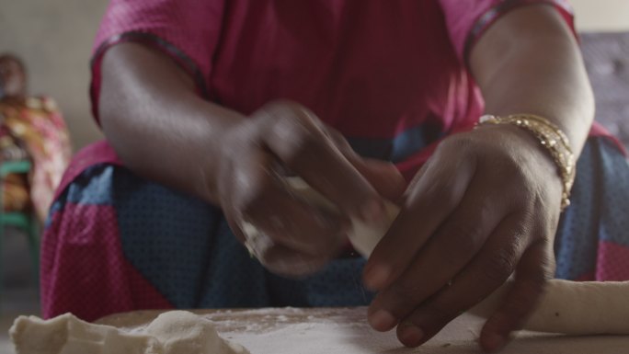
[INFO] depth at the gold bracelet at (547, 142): 632 millimeters.
